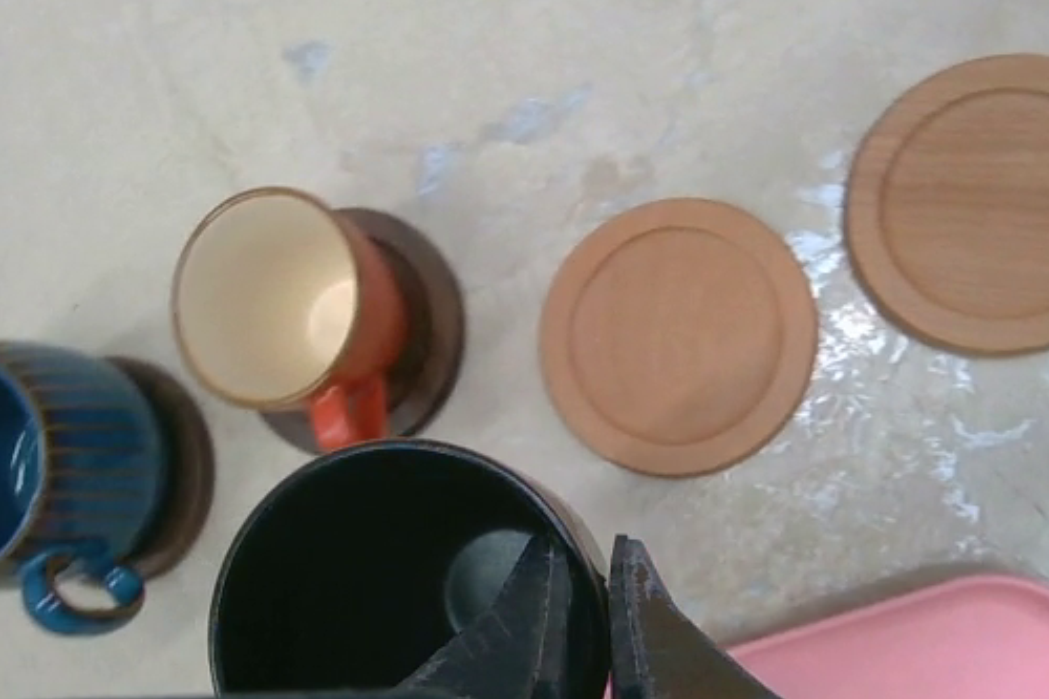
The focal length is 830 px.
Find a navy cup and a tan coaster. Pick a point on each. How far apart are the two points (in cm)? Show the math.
Navy cup: pixel (40, 452), depth ≈ 24.7 cm
Tan coaster: pixel (1010, 189), depth ≈ 24.5 cm
Difference in the image plane ≈ 30.2 cm
Depth difference = 24.7 − 24.5 = 0.2 cm
Distance = √(difference in the image plane² + depth difference²) = √(30.2² + 0.2²) = 30.2 cm
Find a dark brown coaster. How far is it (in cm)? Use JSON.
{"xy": [422, 378], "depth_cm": 28.6}
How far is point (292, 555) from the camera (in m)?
0.145
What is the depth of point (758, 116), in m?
0.268
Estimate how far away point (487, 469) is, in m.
0.135
